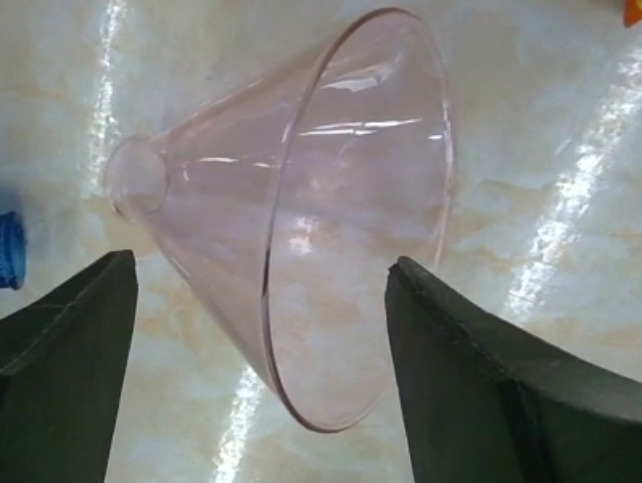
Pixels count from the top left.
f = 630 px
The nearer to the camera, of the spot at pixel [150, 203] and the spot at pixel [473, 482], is the spot at pixel [473, 482].
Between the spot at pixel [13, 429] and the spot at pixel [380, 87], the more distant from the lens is the spot at pixel [380, 87].
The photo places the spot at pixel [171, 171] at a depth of 233 mm.
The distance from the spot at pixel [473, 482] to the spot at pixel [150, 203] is 178 mm.
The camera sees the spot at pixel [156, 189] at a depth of 237 mm.
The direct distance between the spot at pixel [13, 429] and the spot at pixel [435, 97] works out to 169 mm.
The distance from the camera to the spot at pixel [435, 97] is 211 mm.
